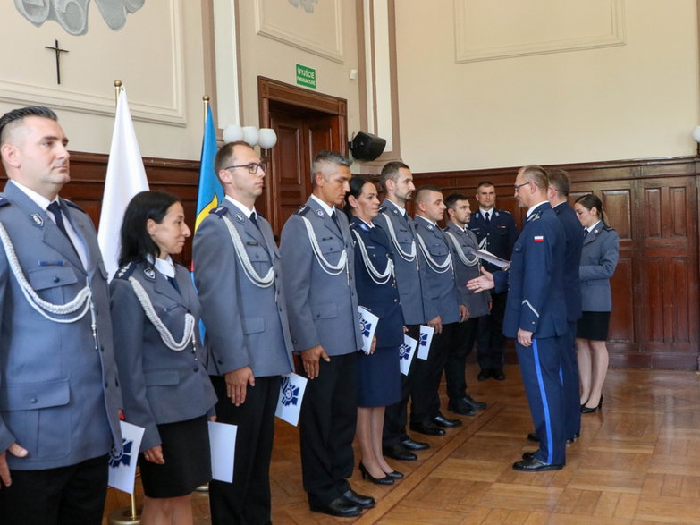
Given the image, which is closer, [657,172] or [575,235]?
[575,235]

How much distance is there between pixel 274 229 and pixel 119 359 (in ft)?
11.4

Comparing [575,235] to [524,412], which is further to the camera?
[524,412]

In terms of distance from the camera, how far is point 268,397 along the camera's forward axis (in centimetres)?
285

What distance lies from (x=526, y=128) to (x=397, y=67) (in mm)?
1411

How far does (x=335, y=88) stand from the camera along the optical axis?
21.3 feet

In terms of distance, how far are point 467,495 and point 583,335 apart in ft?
6.04

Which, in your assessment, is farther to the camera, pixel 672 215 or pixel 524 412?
pixel 672 215

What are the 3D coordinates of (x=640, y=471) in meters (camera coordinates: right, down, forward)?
(1.45, 1.05, 3.75)

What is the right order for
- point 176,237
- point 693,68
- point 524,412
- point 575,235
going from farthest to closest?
point 693,68 > point 524,412 > point 575,235 > point 176,237

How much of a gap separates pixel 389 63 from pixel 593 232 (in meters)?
2.96

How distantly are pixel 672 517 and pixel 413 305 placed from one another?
1.68m

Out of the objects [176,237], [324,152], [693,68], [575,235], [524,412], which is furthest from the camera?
[693,68]

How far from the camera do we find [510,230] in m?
6.42

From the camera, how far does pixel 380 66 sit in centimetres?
718

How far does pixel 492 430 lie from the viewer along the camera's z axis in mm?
4668

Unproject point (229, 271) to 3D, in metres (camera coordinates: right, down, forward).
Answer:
(-0.43, 0.03, 2.69)

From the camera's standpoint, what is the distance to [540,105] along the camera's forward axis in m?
6.91

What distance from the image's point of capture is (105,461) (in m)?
2.01

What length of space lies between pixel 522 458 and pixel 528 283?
0.96 metres

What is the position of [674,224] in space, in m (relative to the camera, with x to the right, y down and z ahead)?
(2.81, -0.33, 6.49)

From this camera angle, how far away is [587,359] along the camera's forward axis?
16.5 feet

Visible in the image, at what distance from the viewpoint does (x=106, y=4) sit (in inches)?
165
